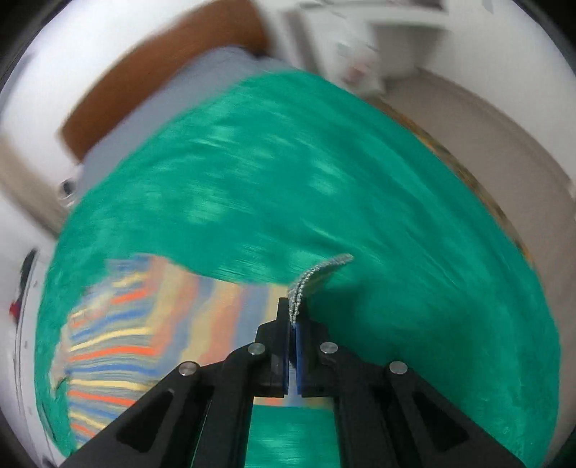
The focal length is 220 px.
**Question:** Could you estimate how far pixel 175,209 is from the camera?
[A] 333 mm
[B] 625 mm
**Answer:** [A] 333 mm

**Question:** When you look at this photo, can you tell me which of the two, pixel 273,139 or pixel 264,104, is positioned farther away from the camera that took it?
[A] pixel 273,139
[B] pixel 264,104
**Answer:** [B] pixel 264,104

**Question:** Determine whether pixel 457,188 or pixel 211,212 is closer to the camera.
[A] pixel 457,188
[B] pixel 211,212
**Answer:** [A] pixel 457,188

**Question:** Is distance camera to pixel 449,396 smaller than 70 mm?
[A] No
[B] Yes
**Answer:** [A] No

**Question:** distance camera pixel 391,70
[A] 2773 mm
[B] 1401 mm
**Answer:** [B] 1401 mm

